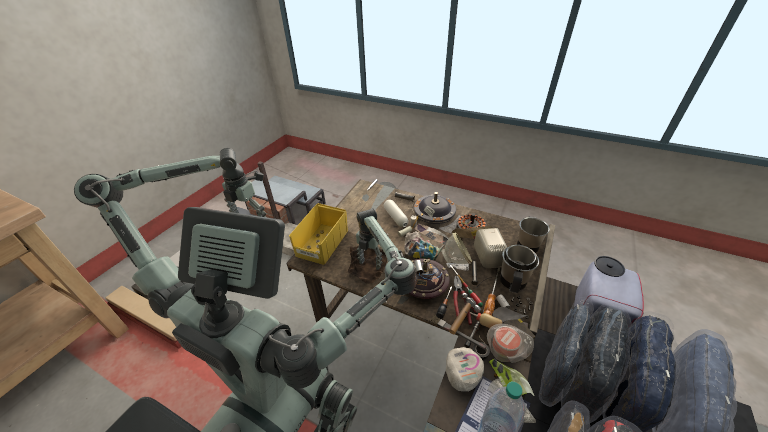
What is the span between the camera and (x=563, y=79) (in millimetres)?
2146

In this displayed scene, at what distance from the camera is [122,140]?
2.20m

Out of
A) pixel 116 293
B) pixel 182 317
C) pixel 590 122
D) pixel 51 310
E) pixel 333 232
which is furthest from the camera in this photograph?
pixel 590 122

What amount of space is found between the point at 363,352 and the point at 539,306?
99.1 cm

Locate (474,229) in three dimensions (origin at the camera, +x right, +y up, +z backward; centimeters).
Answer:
(40.0, -6.0, -150.4)

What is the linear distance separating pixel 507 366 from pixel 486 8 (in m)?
2.06

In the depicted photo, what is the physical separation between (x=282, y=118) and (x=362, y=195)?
82.19 inches

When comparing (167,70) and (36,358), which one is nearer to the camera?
(36,358)

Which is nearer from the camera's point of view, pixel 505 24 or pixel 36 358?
pixel 36 358

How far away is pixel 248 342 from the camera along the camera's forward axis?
2.477ft

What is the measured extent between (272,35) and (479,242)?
264.2cm

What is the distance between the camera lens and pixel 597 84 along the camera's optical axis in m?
2.08

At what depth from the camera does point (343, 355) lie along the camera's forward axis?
1.81 meters

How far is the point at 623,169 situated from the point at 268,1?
116.75 inches

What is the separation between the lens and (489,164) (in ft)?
8.95

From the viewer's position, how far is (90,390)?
1.70 metres

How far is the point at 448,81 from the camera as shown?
244.9cm

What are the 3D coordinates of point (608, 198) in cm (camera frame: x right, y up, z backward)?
(162.2, 12.6, -246.1)

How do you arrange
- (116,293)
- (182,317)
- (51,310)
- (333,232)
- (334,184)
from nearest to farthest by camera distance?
(182,317)
(333,232)
(51,310)
(116,293)
(334,184)

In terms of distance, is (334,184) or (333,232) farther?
(334,184)

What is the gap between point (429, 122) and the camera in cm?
274.9

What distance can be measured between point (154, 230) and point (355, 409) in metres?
2.09

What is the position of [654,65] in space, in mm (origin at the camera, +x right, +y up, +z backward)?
(1515, 843, -1909)
